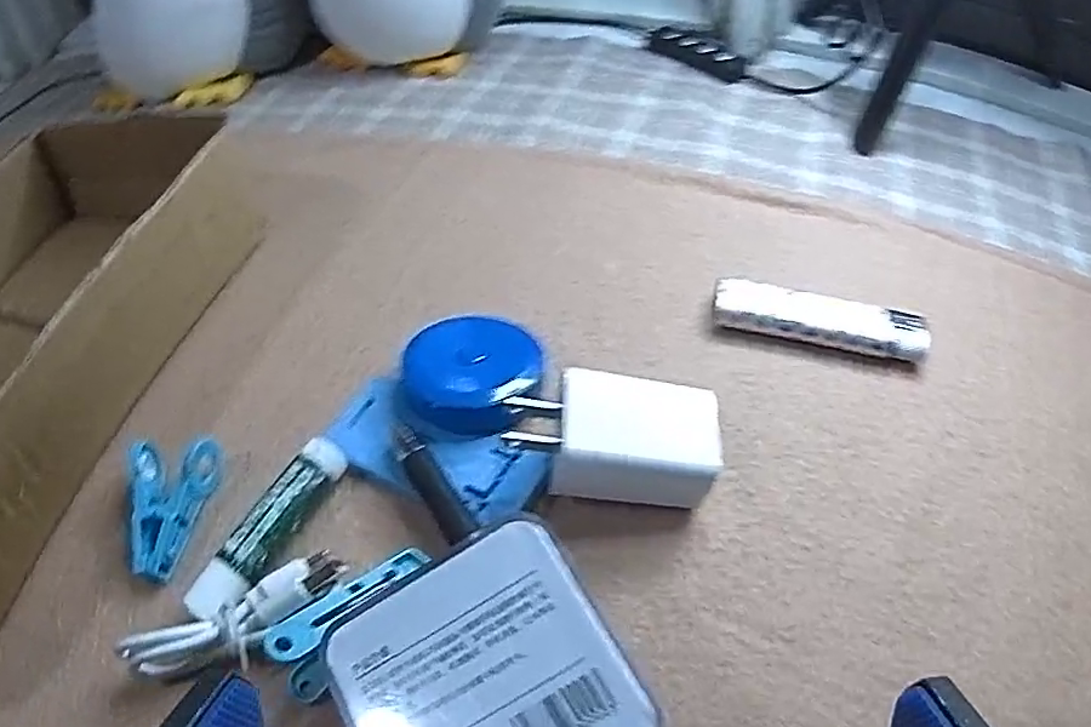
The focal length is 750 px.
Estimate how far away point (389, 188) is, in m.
0.337
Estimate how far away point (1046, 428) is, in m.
0.243
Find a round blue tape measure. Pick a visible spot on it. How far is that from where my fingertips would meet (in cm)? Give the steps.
Where the fingertips would meet: pixel (580, 669), depth ≈ 12.9 cm
Round blue tape measure: pixel (464, 362), depth ≈ 24.7 cm
Ahead = object depth - fingertip depth = 24.7 - 12.9 = 11.8 cm
Right of the fingertips ≈ -3.8 cm
Down from the fingertips ≈ -7.0 cm
Total distance = √(ahead² + right² + down²) = √(11.8² + (-3.8)² + (-7.0)²) = 14.2 cm
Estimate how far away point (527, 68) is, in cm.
41.1
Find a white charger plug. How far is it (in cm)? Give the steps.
Location: (633, 439)
Opposite edges: (606, 499), (623, 376)
Apparent size = √((623 - 606)² + (499 - 376)²) = 124 px
Actual size ≈ 3.7 cm
Depth = focal length · actual size / apparent size = 750 · 3.7 / 124 = 22.4 cm
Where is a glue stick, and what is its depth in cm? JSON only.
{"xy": [316, 467], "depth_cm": 22.8}
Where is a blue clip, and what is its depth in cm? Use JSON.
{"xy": [161, 510], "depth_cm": 22.1}
